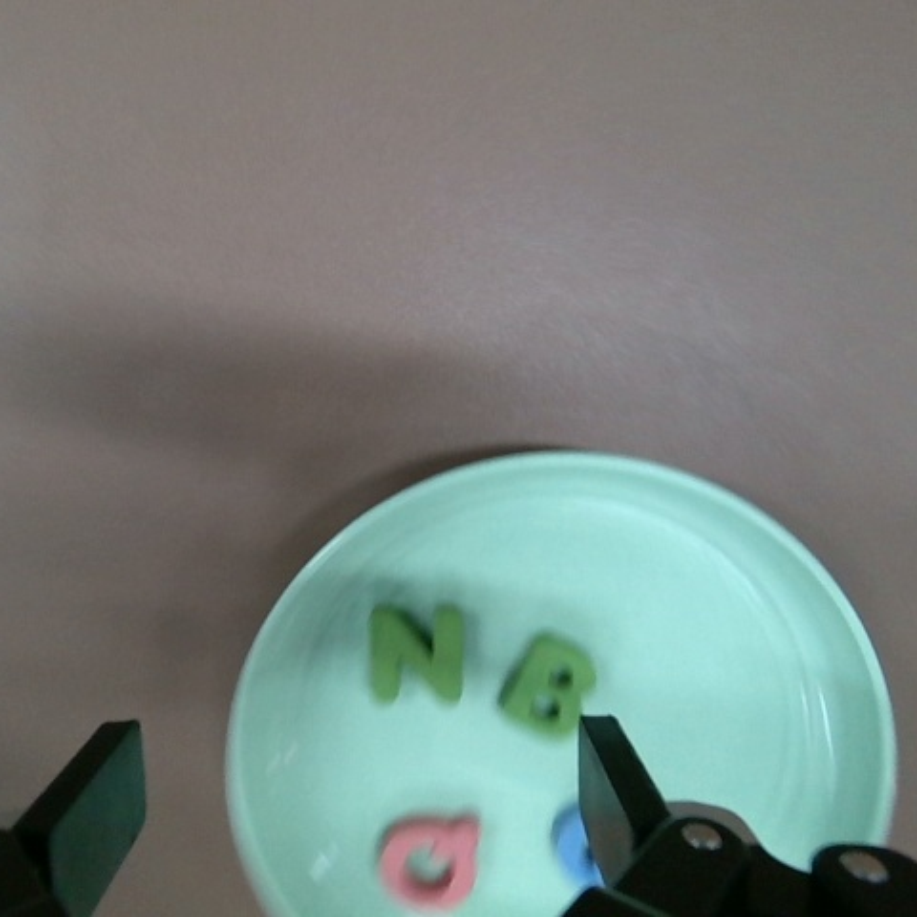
Operator: Forward gap along the gripper's pointing direction between gripper tips and the green letter seen at 402,644? Reply in plain English.
Robot: About 6.8 cm along the axis.
Operator: Does reaching the mint green plate seen at 738,673 mean moving the hand left or right? Reply in plain English.
Robot: That's right.
Operator: How much do the fingers need to go left or right to get in line with the green letter seen at 402,644? Reply in plain English.
Robot: Around 0.9 cm right.
